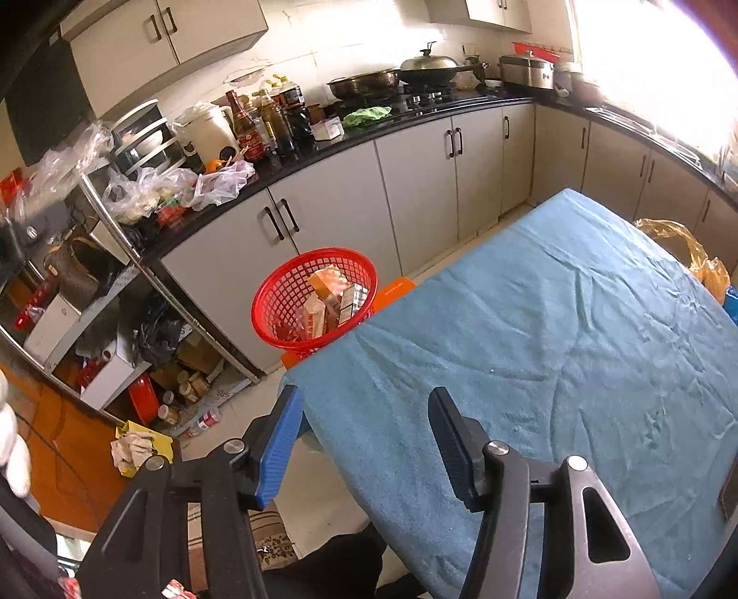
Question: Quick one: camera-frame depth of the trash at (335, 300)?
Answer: about 477 millimetres

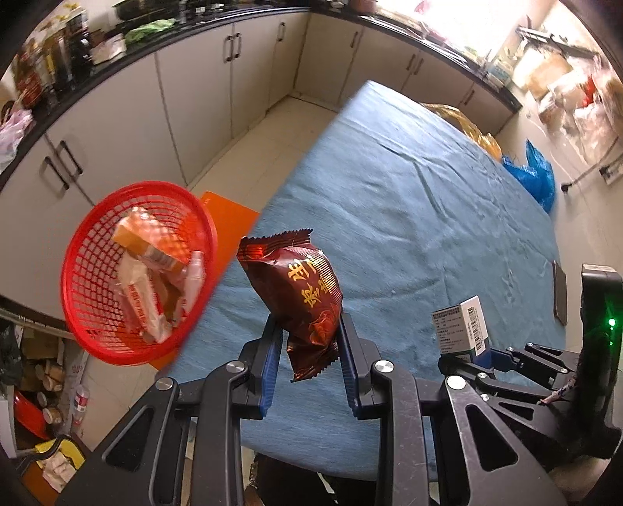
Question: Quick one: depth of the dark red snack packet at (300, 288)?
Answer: about 98 millimetres

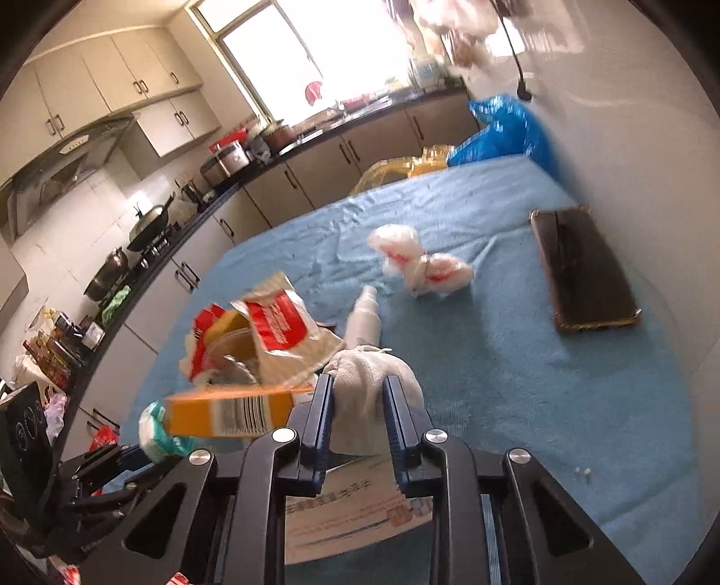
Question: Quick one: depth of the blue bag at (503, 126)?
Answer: about 504 millimetres

